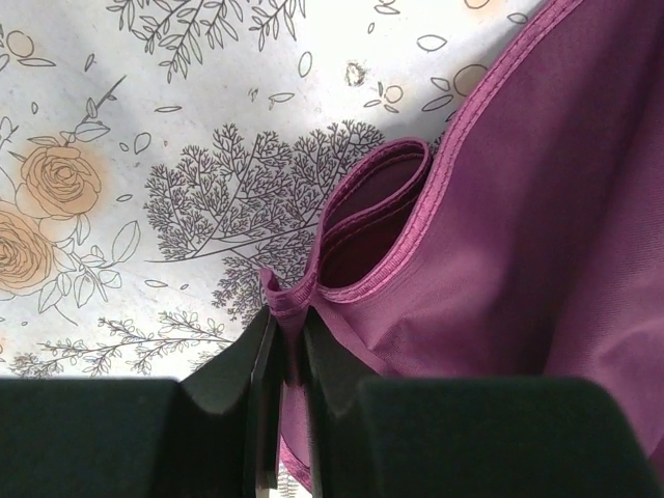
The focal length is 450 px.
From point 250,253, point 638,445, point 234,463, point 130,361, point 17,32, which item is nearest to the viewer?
point 638,445

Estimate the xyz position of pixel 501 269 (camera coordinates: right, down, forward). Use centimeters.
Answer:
(5.9, 0.7, 16.0)

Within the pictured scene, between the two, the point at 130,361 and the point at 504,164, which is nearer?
the point at 504,164

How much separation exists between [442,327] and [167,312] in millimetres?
110

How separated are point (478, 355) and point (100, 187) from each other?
15.4 cm

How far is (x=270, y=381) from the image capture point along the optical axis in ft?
0.34

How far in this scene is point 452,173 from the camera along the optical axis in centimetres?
13.5

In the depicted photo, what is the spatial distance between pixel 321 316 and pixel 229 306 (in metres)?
0.07

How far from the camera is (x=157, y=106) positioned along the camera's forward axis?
5.49 inches

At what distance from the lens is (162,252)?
0.543ft

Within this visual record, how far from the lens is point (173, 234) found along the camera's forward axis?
162 mm

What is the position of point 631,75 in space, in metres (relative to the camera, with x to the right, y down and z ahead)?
(0.085, -0.049, 0.133)

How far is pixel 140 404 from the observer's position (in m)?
0.04

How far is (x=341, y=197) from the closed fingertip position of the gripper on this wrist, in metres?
0.04

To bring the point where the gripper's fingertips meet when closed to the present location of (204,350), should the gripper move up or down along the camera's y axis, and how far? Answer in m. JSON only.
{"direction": "down", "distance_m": 0.024}

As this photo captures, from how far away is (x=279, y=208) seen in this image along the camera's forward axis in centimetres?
16.0

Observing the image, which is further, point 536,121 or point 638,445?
point 536,121

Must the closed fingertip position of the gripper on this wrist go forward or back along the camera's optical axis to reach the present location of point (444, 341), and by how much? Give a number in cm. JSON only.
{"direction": "forward", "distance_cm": 2.7}

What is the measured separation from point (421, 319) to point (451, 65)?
87 mm

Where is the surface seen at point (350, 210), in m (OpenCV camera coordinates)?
(0.006, -0.013, 0.157)

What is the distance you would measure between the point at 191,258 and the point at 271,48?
0.08m

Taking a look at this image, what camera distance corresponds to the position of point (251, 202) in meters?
0.16

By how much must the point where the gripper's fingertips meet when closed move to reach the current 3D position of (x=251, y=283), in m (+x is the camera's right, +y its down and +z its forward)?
(-0.018, -0.007, 0.027)

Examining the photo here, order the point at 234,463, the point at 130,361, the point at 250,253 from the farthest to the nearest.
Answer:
the point at 130,361, the point at 250,253, the point at 234,463

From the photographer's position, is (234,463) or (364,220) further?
(364,220)

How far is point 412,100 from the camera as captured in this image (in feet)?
0.48
